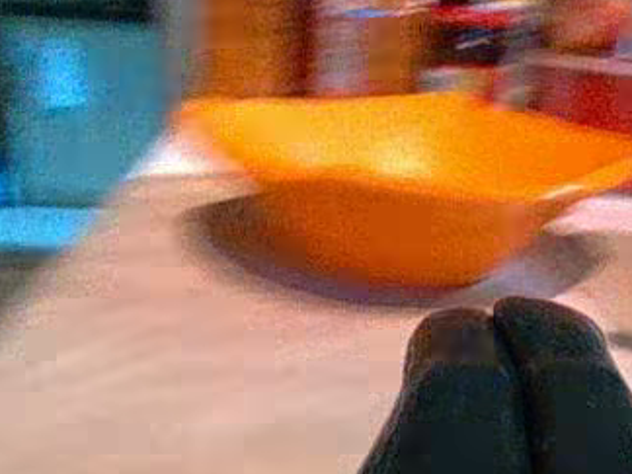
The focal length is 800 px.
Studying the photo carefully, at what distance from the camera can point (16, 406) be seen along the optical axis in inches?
9.11

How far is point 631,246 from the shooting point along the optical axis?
39.1cm

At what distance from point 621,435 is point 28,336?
239mm

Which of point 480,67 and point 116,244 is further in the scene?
point 480,67

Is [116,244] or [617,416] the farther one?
[116,244]

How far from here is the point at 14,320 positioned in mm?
283

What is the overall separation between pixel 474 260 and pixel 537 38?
307 millimetres

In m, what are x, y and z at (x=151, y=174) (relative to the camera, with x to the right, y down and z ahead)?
(-0.093, -0.035, 0.478)

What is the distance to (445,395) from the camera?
7.2cm

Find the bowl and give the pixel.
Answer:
(402,190)

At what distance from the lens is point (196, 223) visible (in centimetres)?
39.2

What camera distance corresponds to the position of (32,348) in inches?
10.41

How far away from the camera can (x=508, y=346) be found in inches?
3.37

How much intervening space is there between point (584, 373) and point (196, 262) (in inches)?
11.08

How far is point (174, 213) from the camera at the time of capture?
407 mm

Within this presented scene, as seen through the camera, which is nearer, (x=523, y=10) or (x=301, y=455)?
(x=301, y=455)

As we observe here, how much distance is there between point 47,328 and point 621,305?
0.22m

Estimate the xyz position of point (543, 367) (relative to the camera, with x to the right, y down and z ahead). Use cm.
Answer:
(2.2, 1.3, 7.6)
